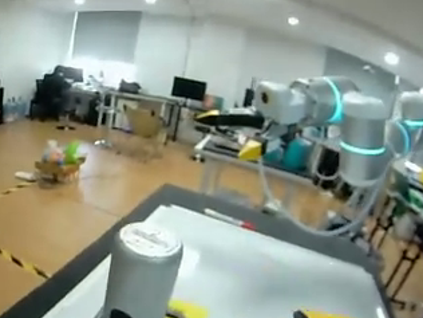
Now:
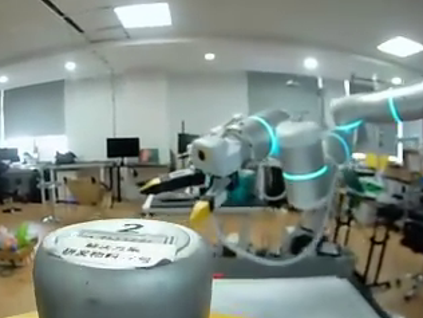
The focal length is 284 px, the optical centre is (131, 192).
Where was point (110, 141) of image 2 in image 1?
[177, 80]
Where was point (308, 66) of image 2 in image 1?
[388, 60]
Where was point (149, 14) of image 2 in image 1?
out of view
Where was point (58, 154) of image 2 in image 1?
[123, 82]
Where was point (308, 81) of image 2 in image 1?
[385, 74]
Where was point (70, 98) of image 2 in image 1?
[145, 31]
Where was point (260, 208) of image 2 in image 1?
[308, 181]
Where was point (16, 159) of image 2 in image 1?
[80, 79]
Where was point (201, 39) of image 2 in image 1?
[287, 1]
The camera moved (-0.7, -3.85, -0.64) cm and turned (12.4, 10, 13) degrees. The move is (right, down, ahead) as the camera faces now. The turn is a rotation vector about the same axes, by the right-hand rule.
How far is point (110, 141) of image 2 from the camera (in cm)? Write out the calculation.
Match in image 1: (177, 80)
Lens distortion: too large to triangulate
Estimated depth: about 480.2 cm
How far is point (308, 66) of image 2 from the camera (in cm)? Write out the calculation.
Match in image 1: (388, 60)
Lens distortion: too large to triangulate
Estimated depth: about 384.1 cm
